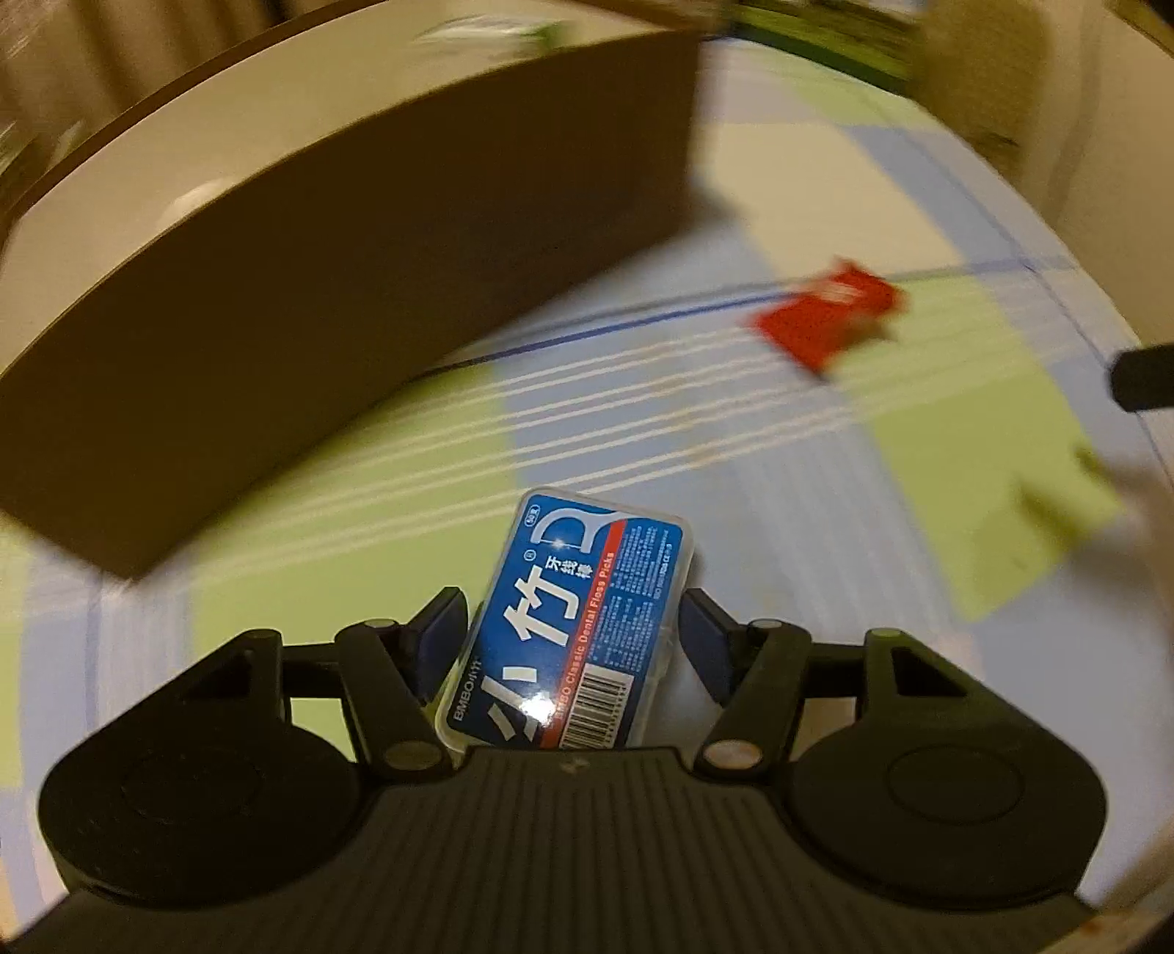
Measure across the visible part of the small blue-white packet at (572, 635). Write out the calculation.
Physical size ≈ 5.1 cm
Endpoints: (484, 604), (664, 669)
Size in pixels = sqrt((664 - 484)^2 + (669 - 604)^2) = 191 px
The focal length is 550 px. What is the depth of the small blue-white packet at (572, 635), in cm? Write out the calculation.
Distance from the camera = focal length * physical size / size in pixels = 550 * 5.1 / 191 = 14.7 cm
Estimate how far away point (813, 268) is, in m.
0.26
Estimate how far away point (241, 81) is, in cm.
24.0
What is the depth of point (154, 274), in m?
0.12
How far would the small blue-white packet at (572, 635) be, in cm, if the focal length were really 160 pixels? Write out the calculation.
Distance from the camera = focal length * physical size / size in pixels = 160 * 5.1 / 191 = 4.3 cm
